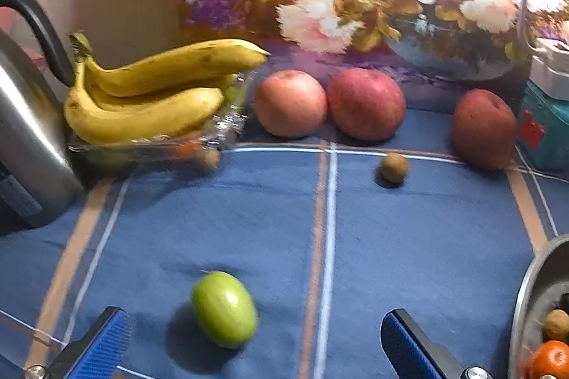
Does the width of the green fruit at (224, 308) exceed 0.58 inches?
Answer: Yep
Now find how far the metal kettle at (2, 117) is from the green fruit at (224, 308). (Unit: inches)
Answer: They're about 10.0 inches apart.
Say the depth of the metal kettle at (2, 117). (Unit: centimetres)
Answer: It's roughly 19.0 centimetres from the lens.
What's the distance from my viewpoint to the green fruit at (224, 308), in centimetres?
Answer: It's 17.4 centimetres away.
